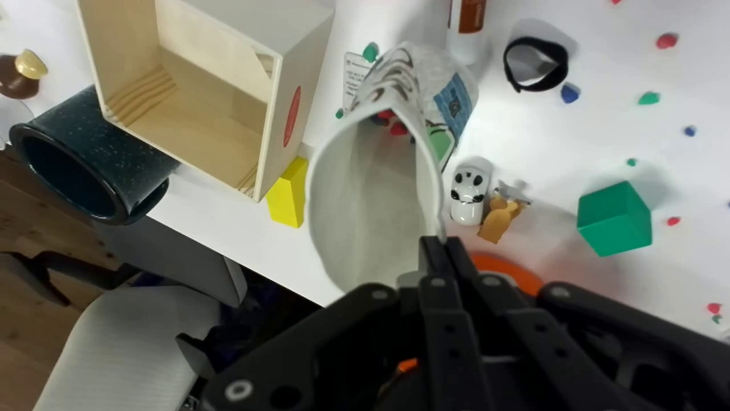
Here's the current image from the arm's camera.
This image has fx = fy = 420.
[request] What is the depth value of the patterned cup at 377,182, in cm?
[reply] ~19.7 cm
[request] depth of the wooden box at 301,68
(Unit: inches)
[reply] ~9.5 in
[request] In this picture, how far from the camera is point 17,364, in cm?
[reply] ~148.6 cm
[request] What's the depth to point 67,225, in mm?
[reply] ~1821 mm
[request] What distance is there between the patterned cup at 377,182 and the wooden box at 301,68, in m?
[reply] ~0.093 m
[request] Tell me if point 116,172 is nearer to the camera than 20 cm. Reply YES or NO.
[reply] NO
